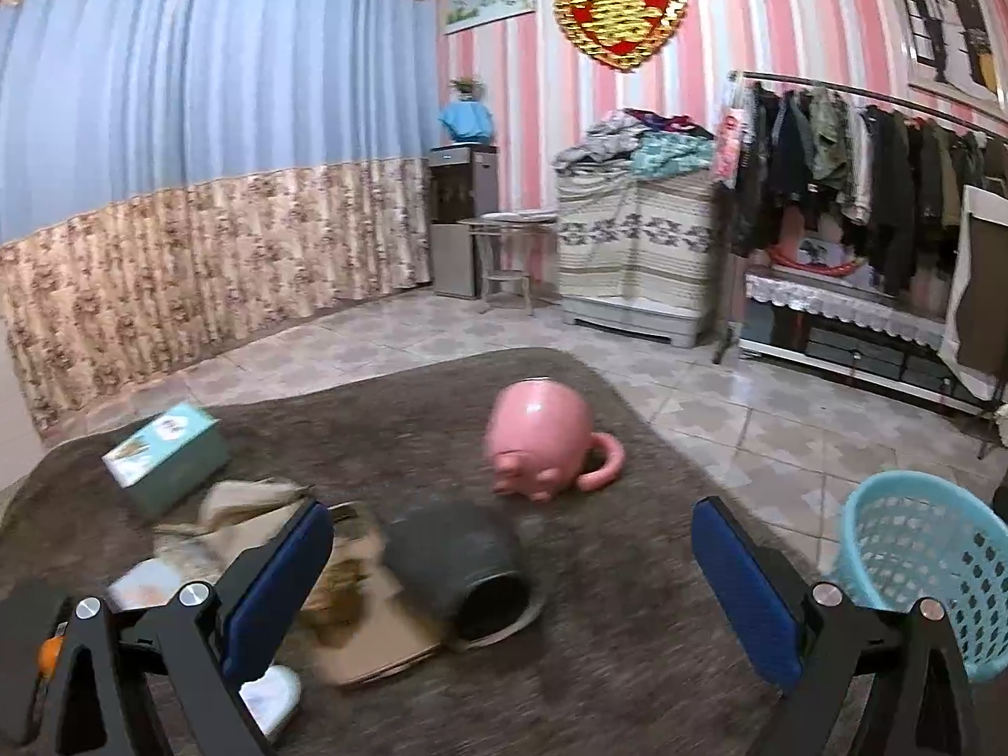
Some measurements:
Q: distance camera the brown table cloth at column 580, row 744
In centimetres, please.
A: 15.3
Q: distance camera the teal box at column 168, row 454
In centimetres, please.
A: 29.1
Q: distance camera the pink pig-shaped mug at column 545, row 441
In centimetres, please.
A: 30.9
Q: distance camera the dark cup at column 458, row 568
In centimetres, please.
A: 19.8
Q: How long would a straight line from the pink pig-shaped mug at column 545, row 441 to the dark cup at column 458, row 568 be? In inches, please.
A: 5.1
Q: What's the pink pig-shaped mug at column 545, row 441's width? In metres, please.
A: 0.087
